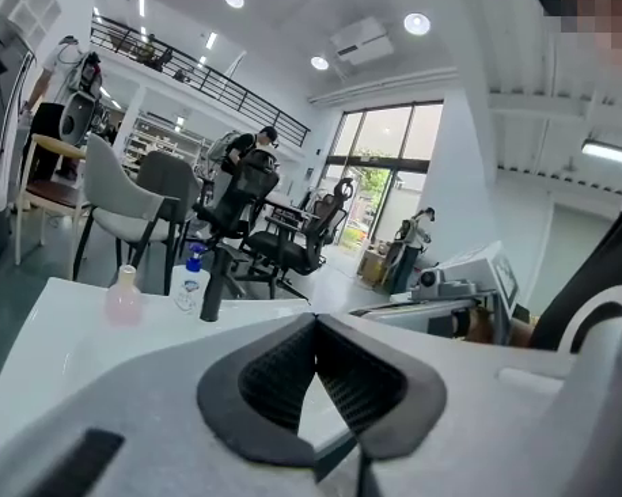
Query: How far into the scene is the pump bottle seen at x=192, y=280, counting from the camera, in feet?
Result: Around 1.3 feet.
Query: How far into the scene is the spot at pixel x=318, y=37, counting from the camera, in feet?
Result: Around 12.0 feet.
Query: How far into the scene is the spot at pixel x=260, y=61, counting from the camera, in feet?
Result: Around 14.7 feet.
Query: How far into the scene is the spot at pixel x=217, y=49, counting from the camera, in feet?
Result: Around 12.3 feet.
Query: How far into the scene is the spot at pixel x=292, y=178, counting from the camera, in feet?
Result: Around 23.1 feet.
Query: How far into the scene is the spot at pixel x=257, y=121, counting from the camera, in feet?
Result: Around 17.9 feet.
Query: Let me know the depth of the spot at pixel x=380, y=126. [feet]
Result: Around 16.3 feet.
